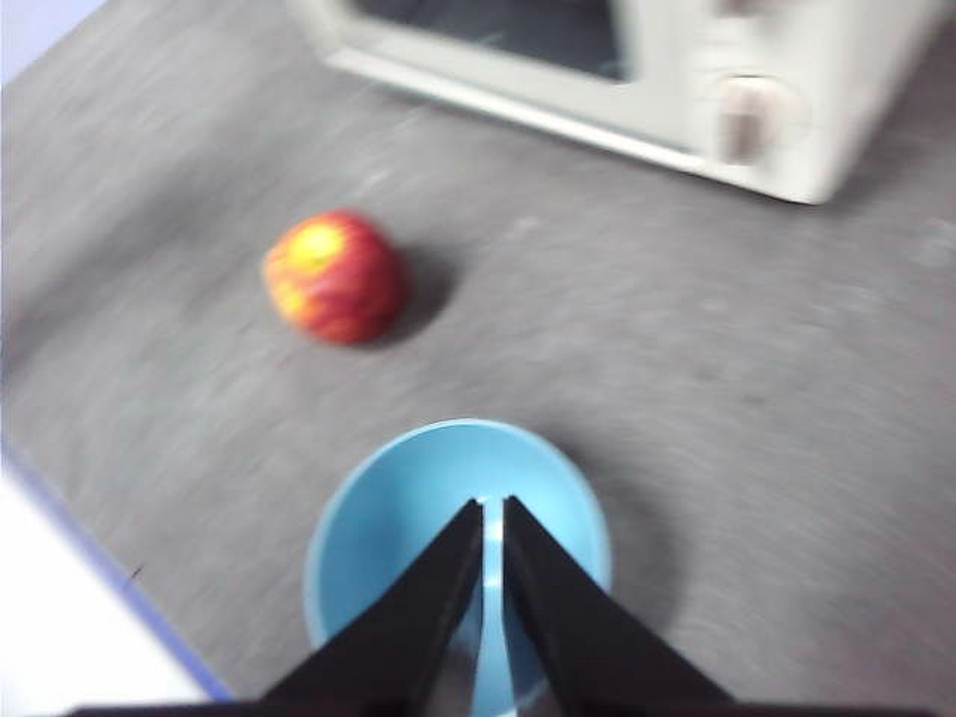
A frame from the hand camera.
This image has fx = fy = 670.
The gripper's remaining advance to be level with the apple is 239 millimeters.
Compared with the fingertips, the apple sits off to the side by 83 millimeters to the left.
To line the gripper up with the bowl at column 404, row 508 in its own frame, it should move 41 millimeters to the left and 108 millimeters down.
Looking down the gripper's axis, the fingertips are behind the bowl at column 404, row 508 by 163 millimeters.
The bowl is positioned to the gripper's left.
